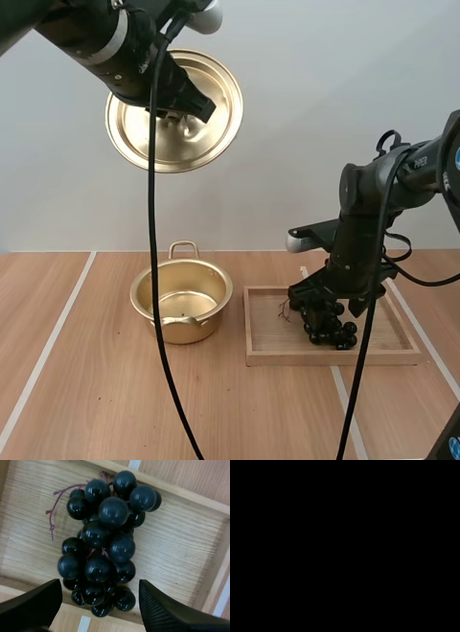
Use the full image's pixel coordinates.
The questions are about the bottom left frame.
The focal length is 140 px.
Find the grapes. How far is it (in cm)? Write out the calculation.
Position in the image: (104, 542)
Edge pixels: (83, 526), (106, 542)
Size in pixels = √((106 - 83)² + (542 - 526)²) = 28 px
Physical size ≈ 2.1 cm
Distance from the camera = focal length · physical size / size in pixels = 140 · 2.1 / 28 = 10.5 cm
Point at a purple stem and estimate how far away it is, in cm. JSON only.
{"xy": [57, 499], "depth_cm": 14.5}
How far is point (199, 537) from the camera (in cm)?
16.0
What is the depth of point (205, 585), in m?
0.16
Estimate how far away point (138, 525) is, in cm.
12.8
